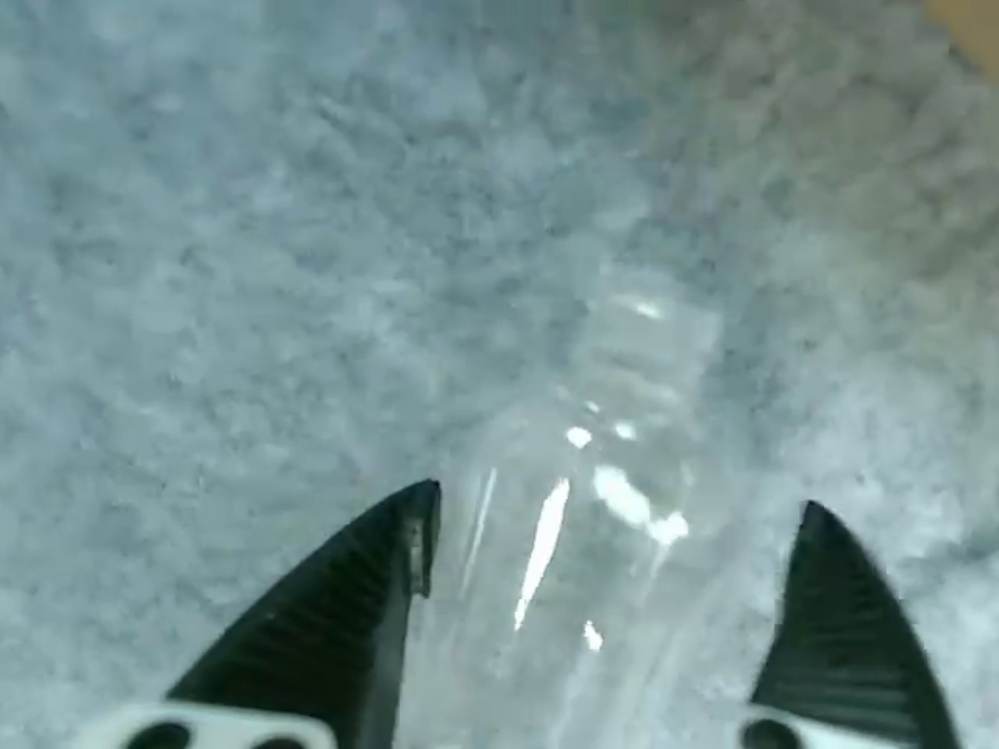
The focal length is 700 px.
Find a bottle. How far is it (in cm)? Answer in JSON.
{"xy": [587, 506], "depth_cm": 12.7}
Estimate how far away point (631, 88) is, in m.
0.100
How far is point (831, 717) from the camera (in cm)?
7.8
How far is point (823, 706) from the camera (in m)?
0.080
